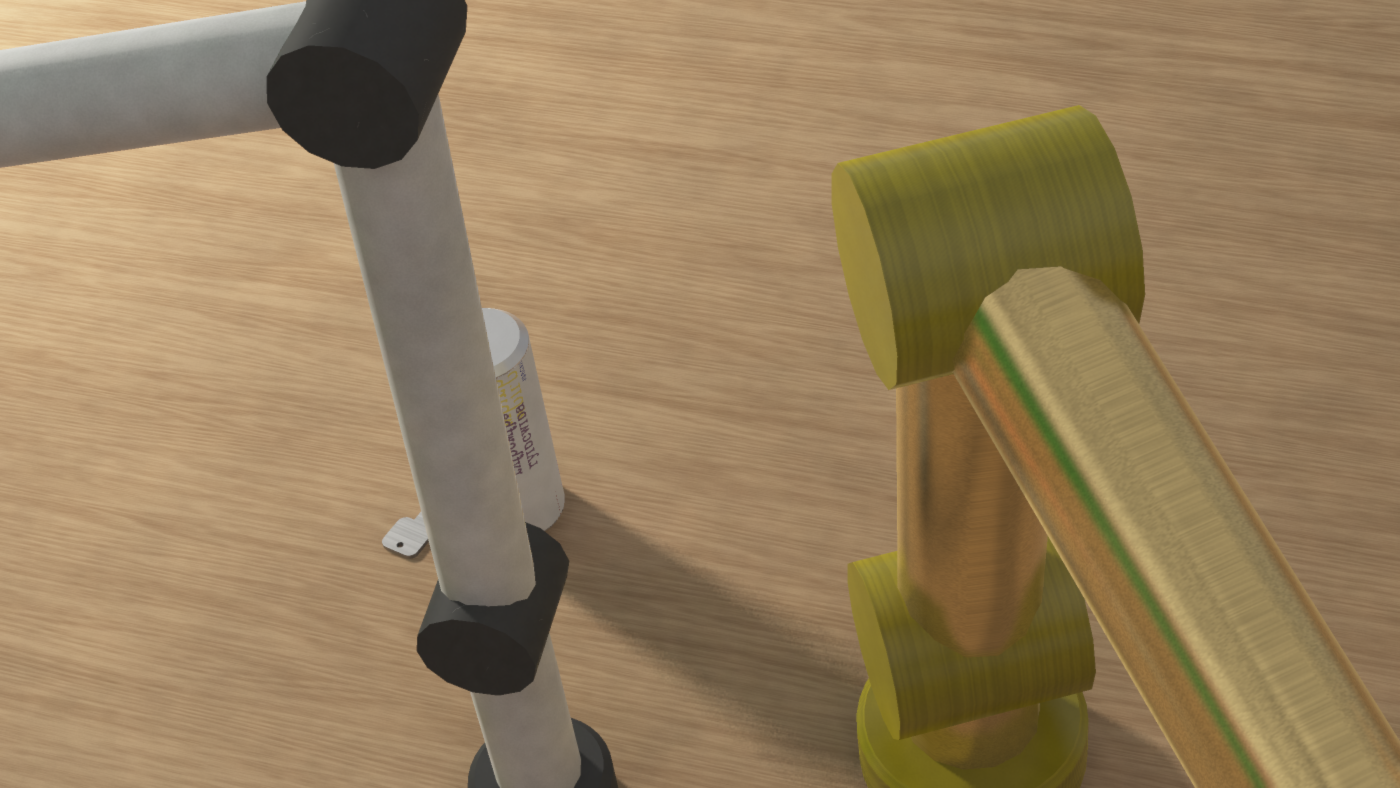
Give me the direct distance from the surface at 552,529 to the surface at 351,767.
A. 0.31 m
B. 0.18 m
B.
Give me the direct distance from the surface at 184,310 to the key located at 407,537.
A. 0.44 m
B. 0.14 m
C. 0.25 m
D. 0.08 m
C.
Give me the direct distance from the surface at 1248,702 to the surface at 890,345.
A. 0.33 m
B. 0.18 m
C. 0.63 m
B.
